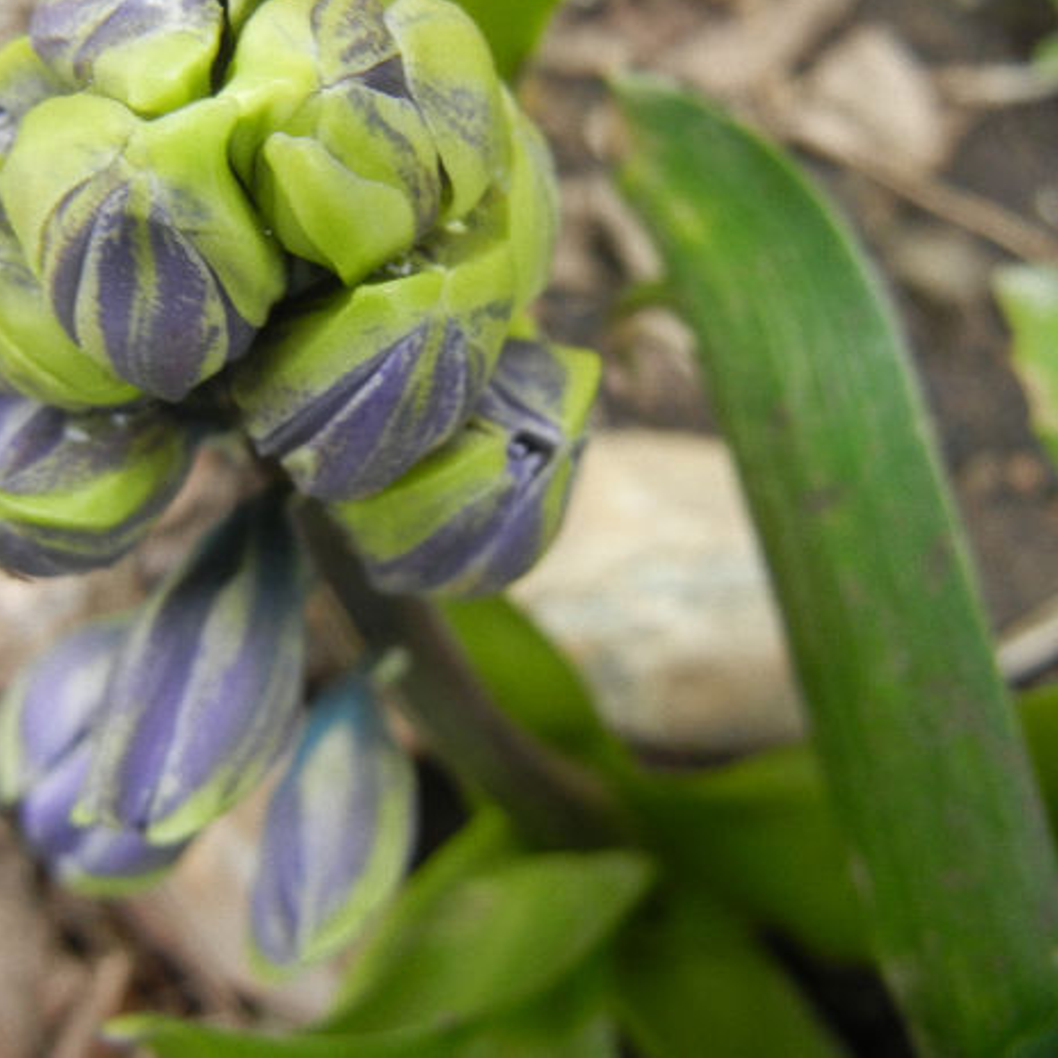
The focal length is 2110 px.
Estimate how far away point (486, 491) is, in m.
0.15
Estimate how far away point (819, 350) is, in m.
0.18
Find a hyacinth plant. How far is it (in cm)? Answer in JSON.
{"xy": [270, 315], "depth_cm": 14.5}
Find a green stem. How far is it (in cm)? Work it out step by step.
Position in the image: (466, 707)
Edges: (297, 511), (589, 844)
Span in the image = √((589 − 297)² + (844 − 511)²) = 443 px
Actual span ≈ 4.0 cm
Distance = focal length × actual span / span in the image = 2110 × 4.0 / 443 = 19.1 cm
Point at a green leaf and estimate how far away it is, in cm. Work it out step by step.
Position in the image: (491, 940)
Edges: (320, 1027), (648, 863)
Span in the image = √((648 − 320)² + (1027 − 863)²) = 367 px
Actual span ≈ 3.3 cm
Distance = focal length × actual span / span in the image = 2110 × 3.3 / 367 = 19.0 cm
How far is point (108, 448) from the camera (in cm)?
15.1
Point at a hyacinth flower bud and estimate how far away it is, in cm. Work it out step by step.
Position in the image: (201, 682)
Edges: (137, 828), (279, 500)
Span in the image = √((279 − 137)² + (828 − 500)²) = 357 px
Actual span ≈ 2.7 cm
Distance = focal length × actual span / span in the image = 2110 × 2.7 / 357 = 16.0 cm
